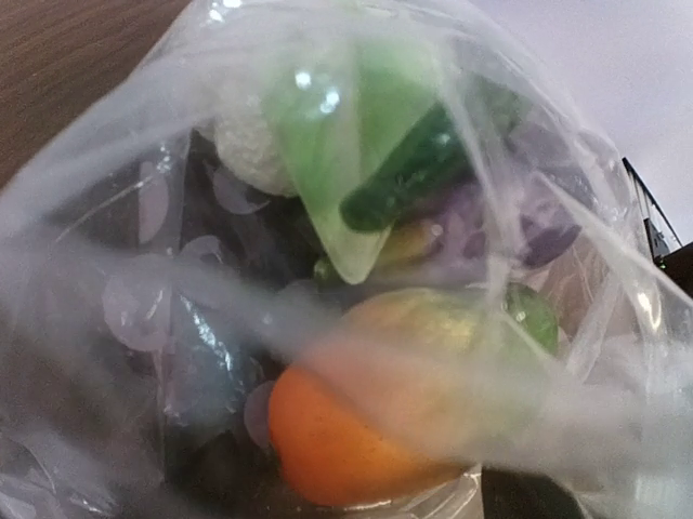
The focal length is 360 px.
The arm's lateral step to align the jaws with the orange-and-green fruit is 0.6 centimeters left.
